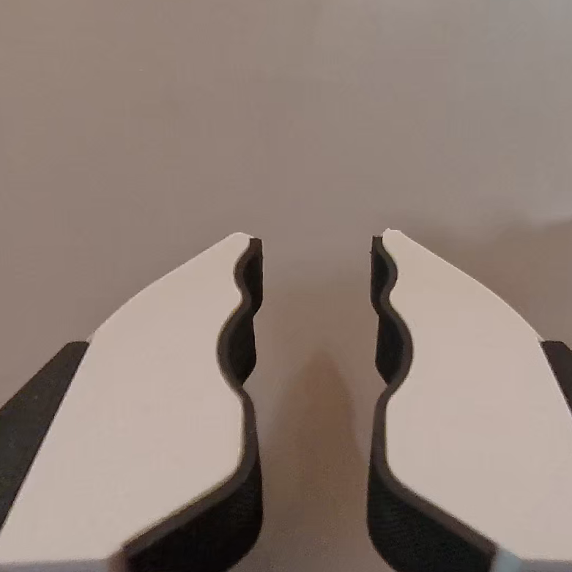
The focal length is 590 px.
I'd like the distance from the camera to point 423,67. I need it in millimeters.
Approximately 294 millimeters.

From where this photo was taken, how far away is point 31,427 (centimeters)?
I'd say 8.1 centimeters.

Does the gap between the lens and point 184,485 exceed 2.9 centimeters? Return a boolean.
true

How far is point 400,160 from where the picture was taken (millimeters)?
It's roughly 253 millimeters from the lens.

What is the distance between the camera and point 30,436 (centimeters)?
The depth is 8.0 centimeters.

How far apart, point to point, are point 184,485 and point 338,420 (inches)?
Roughly 4.6 inches in a straight line.

